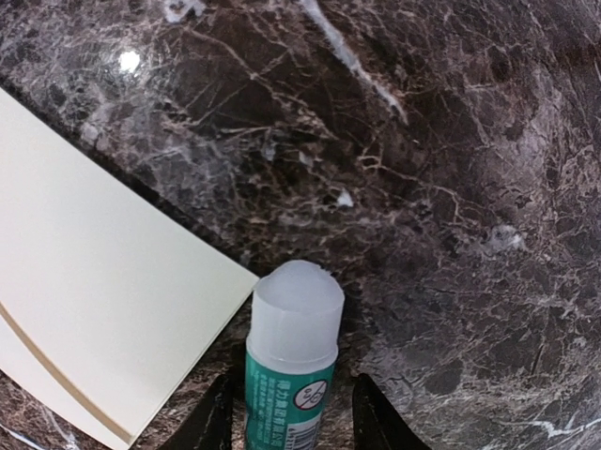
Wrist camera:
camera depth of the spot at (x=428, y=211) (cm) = 8.3
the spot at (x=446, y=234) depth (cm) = 8.5
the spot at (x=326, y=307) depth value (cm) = 6.8
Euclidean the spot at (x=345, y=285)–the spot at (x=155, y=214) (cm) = 5.4
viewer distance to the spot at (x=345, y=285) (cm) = 8.7
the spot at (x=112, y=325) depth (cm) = 8.6
